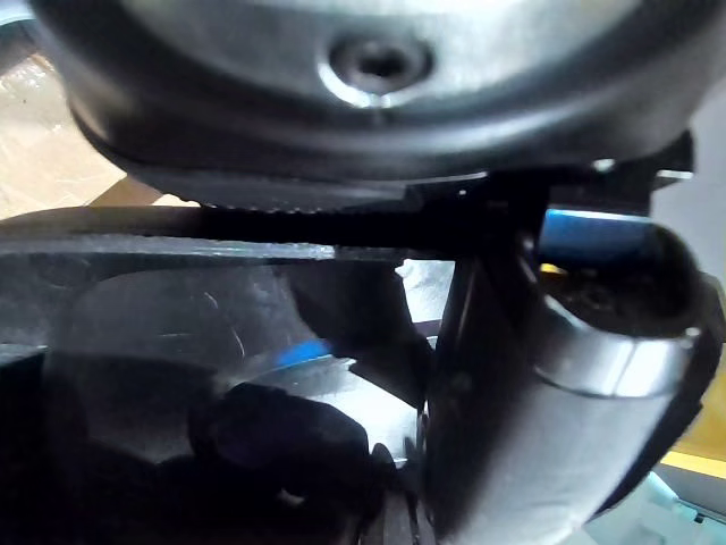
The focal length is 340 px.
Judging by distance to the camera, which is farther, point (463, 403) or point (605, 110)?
point (463, 403)

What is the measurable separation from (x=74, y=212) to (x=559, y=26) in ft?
0.355

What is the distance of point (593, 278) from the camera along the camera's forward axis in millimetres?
50

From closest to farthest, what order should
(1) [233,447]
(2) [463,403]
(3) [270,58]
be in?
(3) [270,58] < (2) [463,403] < (1) [233,447]

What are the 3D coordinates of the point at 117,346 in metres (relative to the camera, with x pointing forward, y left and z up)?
(0.110, 0.085, -0.018)

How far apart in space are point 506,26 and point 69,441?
0.176 meters

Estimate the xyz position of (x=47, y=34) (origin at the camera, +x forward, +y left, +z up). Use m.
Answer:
(0.041, 0.041, 0.032)

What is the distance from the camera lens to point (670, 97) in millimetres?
44

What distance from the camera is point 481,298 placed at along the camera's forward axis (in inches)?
2.42

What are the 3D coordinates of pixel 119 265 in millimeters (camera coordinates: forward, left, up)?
(97, 74, 7)

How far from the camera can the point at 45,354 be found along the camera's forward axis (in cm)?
11.1

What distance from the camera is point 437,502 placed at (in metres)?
0.081

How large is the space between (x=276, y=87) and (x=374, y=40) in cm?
1.3

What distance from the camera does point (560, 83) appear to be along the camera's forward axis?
1.62 inches

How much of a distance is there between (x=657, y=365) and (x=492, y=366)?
0.022 m

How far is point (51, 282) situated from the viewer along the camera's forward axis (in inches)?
4.03

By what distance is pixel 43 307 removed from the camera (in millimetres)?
106

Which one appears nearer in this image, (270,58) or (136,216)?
(270,58)

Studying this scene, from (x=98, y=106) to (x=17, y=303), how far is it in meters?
0.099

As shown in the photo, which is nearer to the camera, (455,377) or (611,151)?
(611,151)

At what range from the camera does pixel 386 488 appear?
109 mm

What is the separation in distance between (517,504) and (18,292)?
14.8 cm

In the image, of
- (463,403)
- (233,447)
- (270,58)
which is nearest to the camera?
(270,58)
